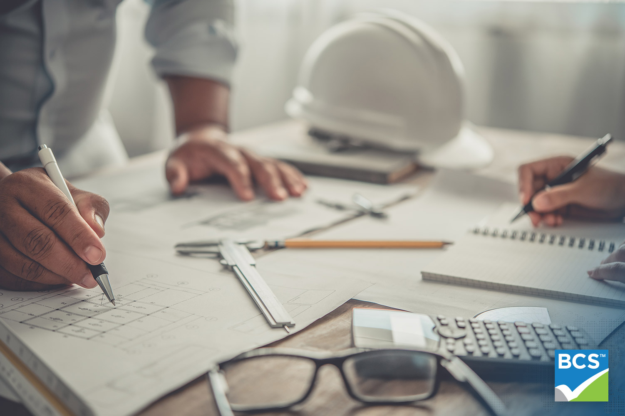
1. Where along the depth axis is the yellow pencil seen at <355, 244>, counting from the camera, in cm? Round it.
66 centimeters.
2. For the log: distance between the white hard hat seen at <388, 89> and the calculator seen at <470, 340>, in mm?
503 millimeters.
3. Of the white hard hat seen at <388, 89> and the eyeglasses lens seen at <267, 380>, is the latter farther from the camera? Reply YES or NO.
NO.
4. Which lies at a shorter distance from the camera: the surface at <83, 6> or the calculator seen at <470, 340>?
The calculator seen at <470, 340>.
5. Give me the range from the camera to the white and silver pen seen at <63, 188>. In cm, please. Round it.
57 centimeters.
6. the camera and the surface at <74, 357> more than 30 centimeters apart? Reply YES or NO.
YES.
